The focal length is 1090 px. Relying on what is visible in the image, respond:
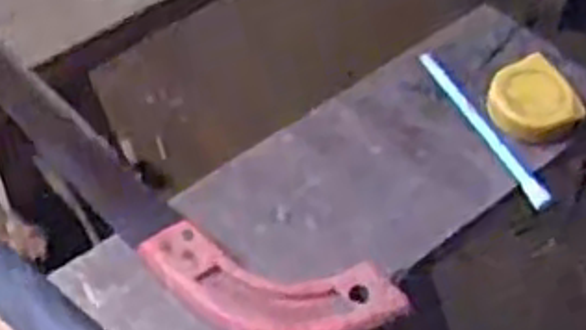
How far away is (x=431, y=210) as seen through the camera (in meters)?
0.68

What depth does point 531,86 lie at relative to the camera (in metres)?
0.72

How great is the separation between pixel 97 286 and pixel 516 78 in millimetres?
303

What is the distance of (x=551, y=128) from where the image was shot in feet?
2.30

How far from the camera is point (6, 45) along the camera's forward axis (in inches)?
29.03

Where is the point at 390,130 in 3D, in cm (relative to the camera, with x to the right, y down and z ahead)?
(6.5, -2.3, 72.5)

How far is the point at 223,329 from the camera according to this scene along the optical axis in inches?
23.98

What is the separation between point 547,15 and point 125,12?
79.2cm

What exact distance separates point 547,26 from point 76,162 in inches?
35.78

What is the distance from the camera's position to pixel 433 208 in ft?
2.25

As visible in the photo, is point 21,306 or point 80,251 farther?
point 80,251

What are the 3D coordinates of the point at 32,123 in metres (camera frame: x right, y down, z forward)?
(-0.165, -0.026, 0.692)

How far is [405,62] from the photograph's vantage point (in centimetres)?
76.2

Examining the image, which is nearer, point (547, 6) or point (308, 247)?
point (308, 247)

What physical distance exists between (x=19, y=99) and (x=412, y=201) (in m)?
0.26

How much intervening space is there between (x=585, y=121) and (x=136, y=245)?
0.30m

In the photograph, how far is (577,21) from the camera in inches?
54.88

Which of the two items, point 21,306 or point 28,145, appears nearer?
point 21,306

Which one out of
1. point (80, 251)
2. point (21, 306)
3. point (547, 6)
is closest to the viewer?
point (21, 306)

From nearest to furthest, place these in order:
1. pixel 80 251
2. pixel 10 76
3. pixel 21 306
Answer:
pixel 21 306 < pixel 80 251 < pixel 10 76

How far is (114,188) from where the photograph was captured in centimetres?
67.0

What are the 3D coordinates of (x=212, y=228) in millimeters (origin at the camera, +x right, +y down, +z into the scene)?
(-49, 38, 659)

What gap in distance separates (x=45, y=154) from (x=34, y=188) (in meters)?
0.03
